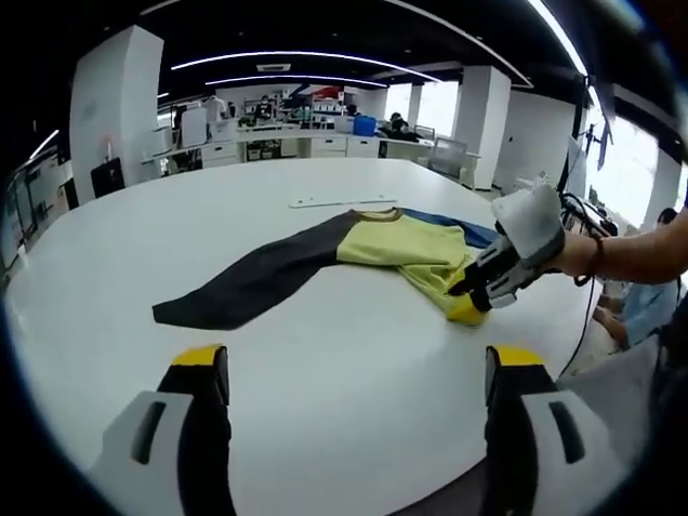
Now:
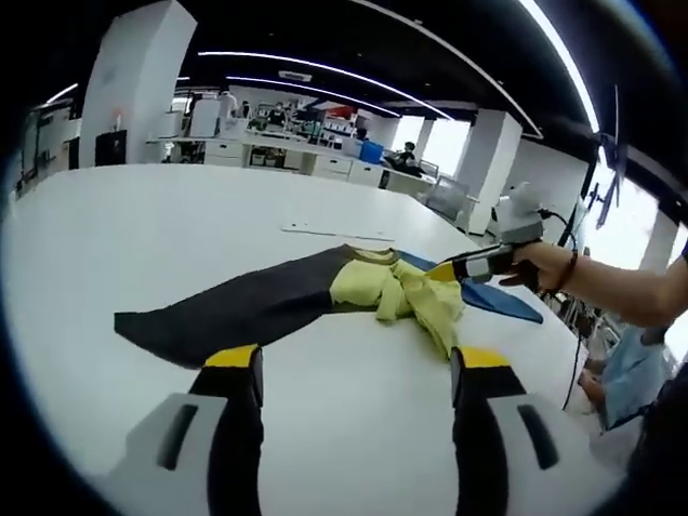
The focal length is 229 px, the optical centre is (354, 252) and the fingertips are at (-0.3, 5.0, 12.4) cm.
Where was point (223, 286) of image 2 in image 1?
[242, 260]
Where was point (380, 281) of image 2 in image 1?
[386, 237]
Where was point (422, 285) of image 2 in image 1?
[427, 236]
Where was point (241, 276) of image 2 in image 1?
[257, 249]
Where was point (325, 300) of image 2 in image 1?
[336, 257]
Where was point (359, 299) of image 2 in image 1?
[368, 254]
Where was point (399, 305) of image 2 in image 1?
[407, 256]
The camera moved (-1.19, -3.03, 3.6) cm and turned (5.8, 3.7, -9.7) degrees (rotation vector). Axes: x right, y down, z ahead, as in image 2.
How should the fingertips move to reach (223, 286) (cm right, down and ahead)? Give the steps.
In image 1: (242, 260)
Lens distortion: too large to triangulate
Estimated depth ≈ 28.1 cm
Right of the camera ≈ -18.4 cm
Down from the camera ≈ 4.7 cm
Offset = (right, down, depth) - fingertips = (-18.4, 4.7, 28.1) - (-0.3, 5.0, 12.4) = (-18.1, -0.3, 15.7) cm
Between the fingers? no
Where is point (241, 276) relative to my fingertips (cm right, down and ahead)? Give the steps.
In image 1: (257, 249)
Lens distortion: too large to triangulate
Estimated depth ≈ 31.3 cm
Right of the camera ≈ -17.0 cm
Down from the camera ≈ 3.6 cm
Offset = (right, down, depth) - fingertips = (-17.0, 3.6, 31.3) - (-0.3, 5.0, 12.4) = (-16.7, -1.4, 18.9) cm
Between the fingers? no
